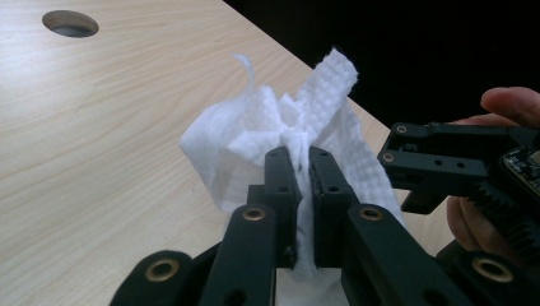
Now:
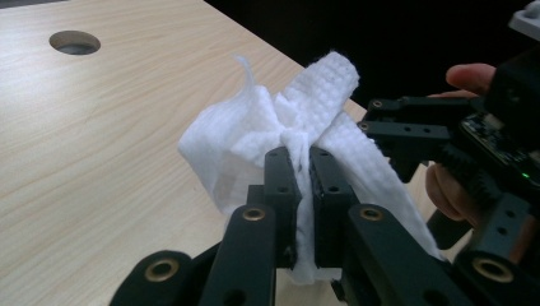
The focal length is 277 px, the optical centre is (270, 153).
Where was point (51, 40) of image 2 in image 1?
[44, 19]
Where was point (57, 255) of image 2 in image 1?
[36, 259]
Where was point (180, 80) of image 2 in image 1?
[182, 72]
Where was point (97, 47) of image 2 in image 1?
[95, 31]
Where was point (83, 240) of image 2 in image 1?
[67, 242]
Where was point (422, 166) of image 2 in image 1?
hidden
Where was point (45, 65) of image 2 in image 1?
[36, 45]
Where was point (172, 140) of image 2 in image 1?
[171, 136]
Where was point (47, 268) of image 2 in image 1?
[23, 274]
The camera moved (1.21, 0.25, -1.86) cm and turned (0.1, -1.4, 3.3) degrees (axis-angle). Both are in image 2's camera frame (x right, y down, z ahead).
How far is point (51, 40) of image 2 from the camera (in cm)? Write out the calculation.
Same point in image 1: (44, 19)
Lens distortion: small
Without the rotation = (44, 19) rotated by (-0.1, 1.4, -3.3) degrees = (48, 35)
Disparity in y = 35 - 40 = -5 px, too small to triangulate
Depth by eye ≈ 31.5 cm
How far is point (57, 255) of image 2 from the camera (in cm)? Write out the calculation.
Same point in image 1: (36, 259)
Lens distortion: small
Without the rotation = (36, 259) rotated by (-0.1, 1.4, -3.3) degrees = (54, 270)
Disparity in y = 270 - 255 = 15 px
Pixels from centre = 270 - 153 = 117 px
Depth = (focal length × move down - pixels from centre × move ahead) / disparity = (277 × 0.25 - 117 × (-1.86)) / 15 = (69.25 - (-217.62)) / 15 = 286.87 / 15 = 19.1 cm
